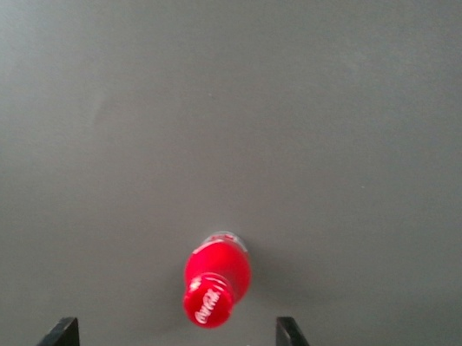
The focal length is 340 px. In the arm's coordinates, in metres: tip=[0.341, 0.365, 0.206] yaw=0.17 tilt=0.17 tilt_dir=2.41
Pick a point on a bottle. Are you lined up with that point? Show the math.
Bottle: pixel (215, 283)
Where the gripper would land: (182, 306)
Gap right in the image ≈ 0.017 m
Gap up in the image ≈ 0.012 m
Image right, in the arm's axes = (cos(yaw), sin(yaw)) = (cos(0.17), sin(0.17)) = (0.986, 0.169)
Image up, in the arm's axes = (-sin(yaw), cos(yaw)) = (-0.169, 0.986)
Move = gap right * image right + gap up * image up = 0.017 * (0.986, 0.169) + 0.012 * (-0.169, 0.986) = (0.015, 0.015) m
Target = tip + move = (0.341, 0.365) + (0.015, 0.015) = (0.356, 0.380) m
Distance to move = sqrt(0.015^2 + 0.015^2) = 0.021 m
Lined up (within 0.02 m)? 0.021 >= 0.02, so no
